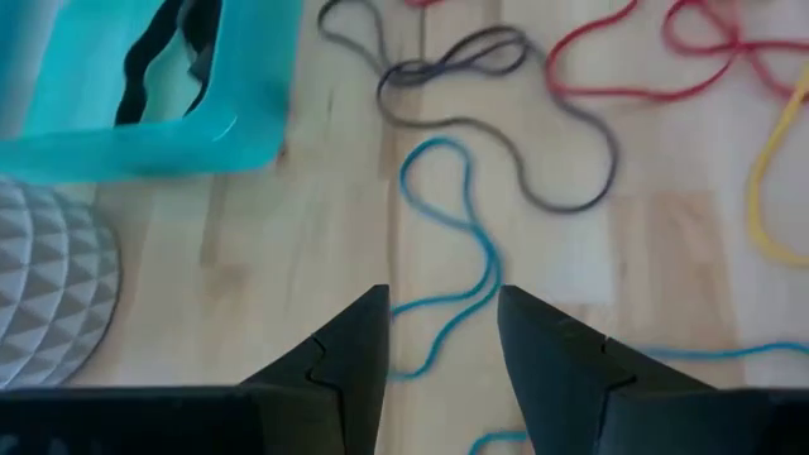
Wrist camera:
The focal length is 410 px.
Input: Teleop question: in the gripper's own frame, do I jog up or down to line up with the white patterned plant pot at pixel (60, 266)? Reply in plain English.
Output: In the gripper's own frame, pointing straight at the white patterned plant pot at pixel (60, 266) requires the gripper to move down.
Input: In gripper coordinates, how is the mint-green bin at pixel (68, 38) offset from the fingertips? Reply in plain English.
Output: Seen from the gripper's frame, the fingertips reach the mint-green bin at pixel (68, 38) by moving 28.6 centimeters left, 9.0 centimeters up and 26.4 centimeters forward.
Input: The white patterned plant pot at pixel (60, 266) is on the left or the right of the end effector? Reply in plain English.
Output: Measured against the claw, the white patterned plant pot at pixel (60, 266) lies left.
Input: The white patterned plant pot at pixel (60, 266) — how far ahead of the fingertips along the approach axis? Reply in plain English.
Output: To be level with the white patterned plant pot at pixel (60, 266), the gripper must still advance 9.7 centimeters.
